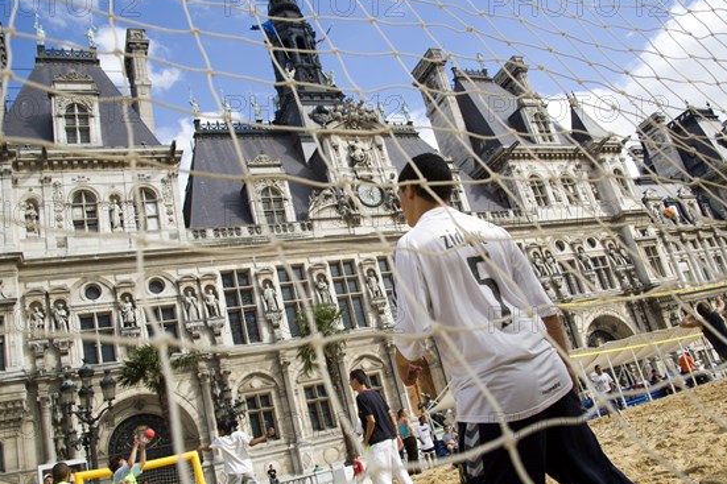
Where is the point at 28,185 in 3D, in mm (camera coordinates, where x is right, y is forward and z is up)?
(-11078, 18810, 1874)

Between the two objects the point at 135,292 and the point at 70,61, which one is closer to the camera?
the point at 135,292

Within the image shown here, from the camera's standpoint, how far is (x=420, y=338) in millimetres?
2598

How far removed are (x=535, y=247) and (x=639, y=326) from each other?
6.13 meters

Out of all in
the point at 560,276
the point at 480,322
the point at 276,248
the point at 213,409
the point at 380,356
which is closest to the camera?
the point at 480,322

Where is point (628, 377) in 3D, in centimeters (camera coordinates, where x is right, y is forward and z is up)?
(1130, 2458, -580)

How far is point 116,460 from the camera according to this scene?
277 inches

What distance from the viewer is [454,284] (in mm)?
2675

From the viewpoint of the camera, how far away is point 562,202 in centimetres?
2816

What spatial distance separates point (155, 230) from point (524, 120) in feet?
65.7

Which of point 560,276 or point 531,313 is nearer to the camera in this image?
point 531,313

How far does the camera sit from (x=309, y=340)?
8.72 feet

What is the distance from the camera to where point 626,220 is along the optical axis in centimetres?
2809

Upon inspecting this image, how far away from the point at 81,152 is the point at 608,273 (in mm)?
27274

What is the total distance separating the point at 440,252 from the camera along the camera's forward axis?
2.66 m

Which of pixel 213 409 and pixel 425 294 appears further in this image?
pixel 213 409

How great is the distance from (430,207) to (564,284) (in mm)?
23962

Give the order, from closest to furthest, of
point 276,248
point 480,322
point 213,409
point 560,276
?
point 480,322
point 276,248
point 213,409
point 560,276

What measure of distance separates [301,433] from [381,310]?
17.9ft

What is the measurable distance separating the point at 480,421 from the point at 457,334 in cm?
39

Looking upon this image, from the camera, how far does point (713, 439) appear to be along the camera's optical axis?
5.60 meters

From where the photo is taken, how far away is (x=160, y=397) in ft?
52.8

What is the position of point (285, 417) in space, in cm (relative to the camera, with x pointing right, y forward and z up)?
(-258, 1886, -581)
